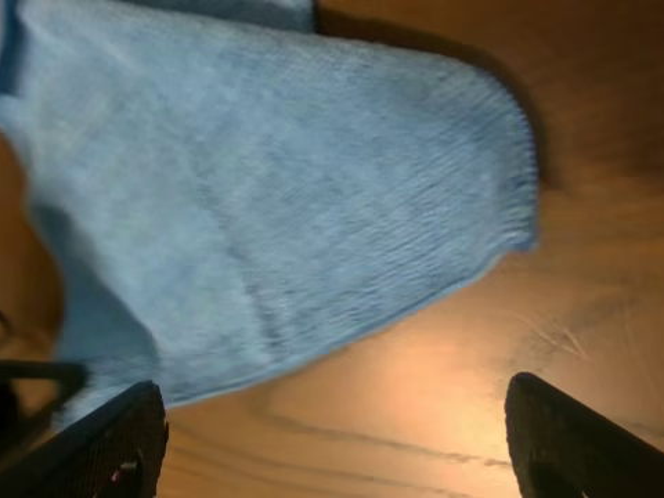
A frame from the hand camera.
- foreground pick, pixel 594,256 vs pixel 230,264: pixel 594,256
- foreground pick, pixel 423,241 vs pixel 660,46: pixel 660,46
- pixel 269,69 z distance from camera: 0.202 m
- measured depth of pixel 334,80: 0.190 m
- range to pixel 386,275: 0.193 m
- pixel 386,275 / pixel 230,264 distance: 0.089 m
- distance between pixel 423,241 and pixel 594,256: 0.060 m
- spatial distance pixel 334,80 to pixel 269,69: 0.033 m
